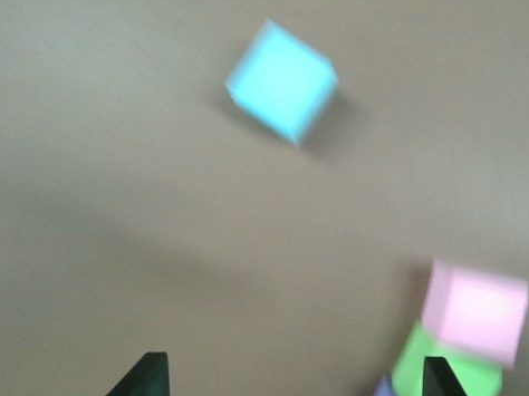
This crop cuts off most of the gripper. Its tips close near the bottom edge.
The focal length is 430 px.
What's the horizontal offset of the green block near column 480, row 376 from the tool tip in this view (m)? Digits only. Count right as positive.
=> 0.137
Is the pink block near column 474, row 309 positioned less than 0.13 metres from the arm's fingertips?
=> No
Determine the axial distance between the fingertips and the green block near column 480, row 376. In m, please. Digits only.
=> 0.178
